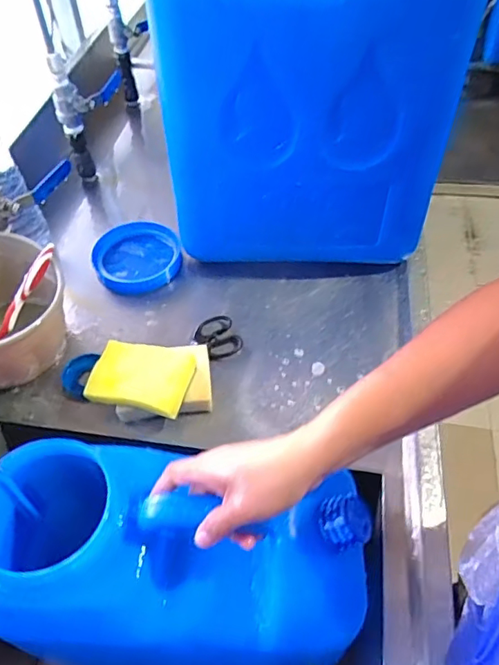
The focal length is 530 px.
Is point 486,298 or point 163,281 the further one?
point 163,281

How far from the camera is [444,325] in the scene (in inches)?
15.89

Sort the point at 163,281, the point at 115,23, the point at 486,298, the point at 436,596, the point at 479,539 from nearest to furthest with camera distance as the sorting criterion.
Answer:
the point at 479,539 → the point at 486,298 → the point at 436,596 → the point at 163,281 → the point at 115,23

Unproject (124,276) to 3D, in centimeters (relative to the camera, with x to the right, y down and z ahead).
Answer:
(-16.7, -7.5, 70.9)

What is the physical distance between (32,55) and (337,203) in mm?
466

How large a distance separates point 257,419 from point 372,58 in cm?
38.7

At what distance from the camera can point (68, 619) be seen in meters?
0.41

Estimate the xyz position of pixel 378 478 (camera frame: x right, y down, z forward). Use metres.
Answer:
(0.131, 0.148, 0.537)

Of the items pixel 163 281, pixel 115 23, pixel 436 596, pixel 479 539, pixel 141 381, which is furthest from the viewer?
pixel 115 23

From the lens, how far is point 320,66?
51.3 cm

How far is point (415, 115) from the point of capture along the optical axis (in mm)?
563

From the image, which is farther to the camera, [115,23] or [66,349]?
[115,23]

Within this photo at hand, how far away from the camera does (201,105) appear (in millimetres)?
543

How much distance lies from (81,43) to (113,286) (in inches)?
23.31

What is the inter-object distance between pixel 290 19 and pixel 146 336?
0.38m

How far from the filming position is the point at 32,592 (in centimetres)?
39.7

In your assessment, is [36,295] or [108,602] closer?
[108,602]

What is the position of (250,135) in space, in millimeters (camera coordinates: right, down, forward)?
(1, -209, 559)

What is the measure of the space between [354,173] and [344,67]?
0.377 ft

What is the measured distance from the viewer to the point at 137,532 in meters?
0.42

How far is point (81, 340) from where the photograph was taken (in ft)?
2.16

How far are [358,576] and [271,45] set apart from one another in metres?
0.47

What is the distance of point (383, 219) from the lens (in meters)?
0.66
